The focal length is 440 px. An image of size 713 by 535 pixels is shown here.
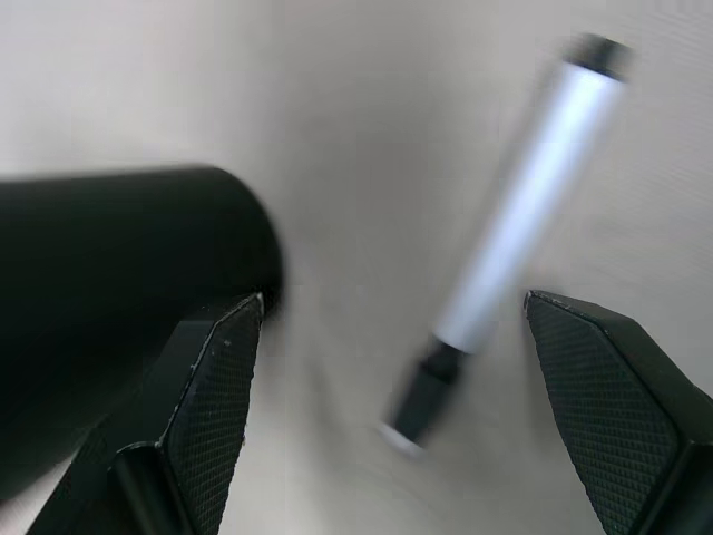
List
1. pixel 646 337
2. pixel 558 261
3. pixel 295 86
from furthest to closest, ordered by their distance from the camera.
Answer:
pixel 295 86 → pixel 558 261 → pixel 646 337

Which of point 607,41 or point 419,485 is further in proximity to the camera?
point 419,485

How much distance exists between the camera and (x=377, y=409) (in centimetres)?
12.7

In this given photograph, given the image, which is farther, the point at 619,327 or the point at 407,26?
the point at 407,26

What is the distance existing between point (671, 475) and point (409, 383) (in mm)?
67

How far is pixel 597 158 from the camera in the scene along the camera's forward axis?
3.44 inches

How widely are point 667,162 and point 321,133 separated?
7.9 centimetres

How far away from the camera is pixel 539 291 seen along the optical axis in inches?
3.71

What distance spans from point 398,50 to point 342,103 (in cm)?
1.9

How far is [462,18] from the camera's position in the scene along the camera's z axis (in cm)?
9.4

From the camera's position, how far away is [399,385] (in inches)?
4.73

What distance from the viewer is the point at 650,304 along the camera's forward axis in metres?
0.091

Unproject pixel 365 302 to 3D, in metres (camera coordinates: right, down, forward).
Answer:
(0.003, 0.009, 0.122)

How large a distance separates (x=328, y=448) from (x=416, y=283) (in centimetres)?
6.5

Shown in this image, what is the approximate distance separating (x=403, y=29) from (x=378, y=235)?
0.162 ft

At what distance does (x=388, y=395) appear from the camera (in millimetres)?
123

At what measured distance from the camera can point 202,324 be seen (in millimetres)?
75

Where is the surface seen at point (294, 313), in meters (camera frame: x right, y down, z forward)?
(-0.019, 0.014, 0.137)

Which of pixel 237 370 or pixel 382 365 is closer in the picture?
pixel 237 370

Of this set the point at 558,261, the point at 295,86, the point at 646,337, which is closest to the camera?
the point at 646,337

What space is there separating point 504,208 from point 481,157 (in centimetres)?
1.3

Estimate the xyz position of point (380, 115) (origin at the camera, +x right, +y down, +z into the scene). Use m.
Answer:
(0.006, -0.038, 0.109)

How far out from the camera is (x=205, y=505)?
67 millimetres
